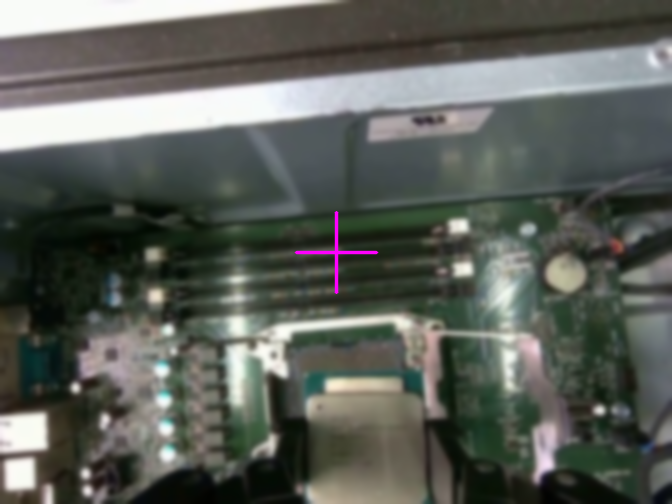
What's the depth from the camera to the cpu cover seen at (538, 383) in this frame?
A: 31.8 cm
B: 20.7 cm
B
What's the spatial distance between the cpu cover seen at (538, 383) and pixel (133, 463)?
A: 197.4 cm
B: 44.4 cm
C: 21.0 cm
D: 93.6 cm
C
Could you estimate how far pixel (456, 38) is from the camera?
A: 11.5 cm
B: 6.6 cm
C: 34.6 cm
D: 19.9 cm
B
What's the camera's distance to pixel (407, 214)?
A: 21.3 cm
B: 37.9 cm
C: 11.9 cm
A
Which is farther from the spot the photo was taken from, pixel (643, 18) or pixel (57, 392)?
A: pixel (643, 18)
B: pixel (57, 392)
B
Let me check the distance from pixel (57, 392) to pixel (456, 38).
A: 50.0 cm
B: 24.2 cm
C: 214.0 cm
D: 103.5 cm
B
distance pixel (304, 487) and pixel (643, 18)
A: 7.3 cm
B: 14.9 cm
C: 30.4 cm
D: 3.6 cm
B
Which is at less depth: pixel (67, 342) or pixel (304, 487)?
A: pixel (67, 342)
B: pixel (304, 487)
B
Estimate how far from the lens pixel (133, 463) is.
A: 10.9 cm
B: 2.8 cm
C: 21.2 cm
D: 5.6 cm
C
